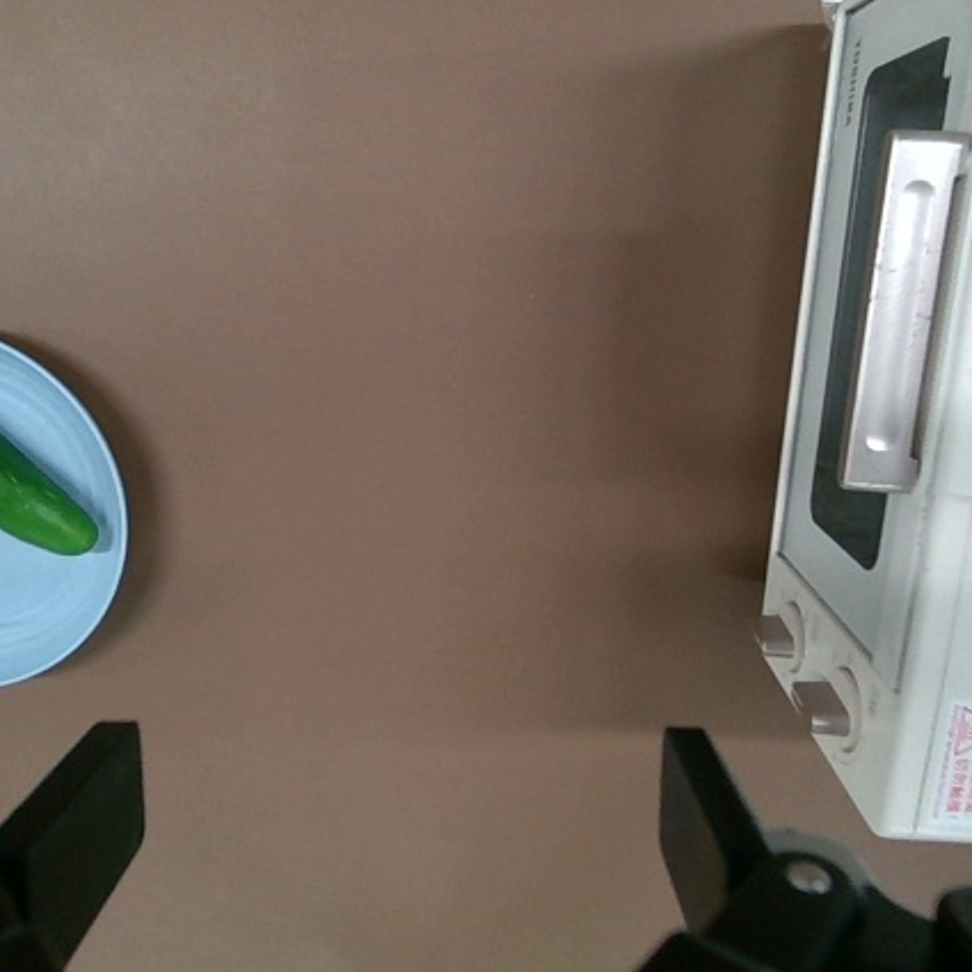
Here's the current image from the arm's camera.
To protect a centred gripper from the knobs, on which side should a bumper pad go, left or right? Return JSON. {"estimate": "right"}
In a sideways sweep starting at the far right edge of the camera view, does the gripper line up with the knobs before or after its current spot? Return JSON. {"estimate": "before"}
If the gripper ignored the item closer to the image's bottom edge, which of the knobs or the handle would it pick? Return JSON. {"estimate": "the handle"}
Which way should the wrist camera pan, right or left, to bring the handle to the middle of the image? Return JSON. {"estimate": "right"}
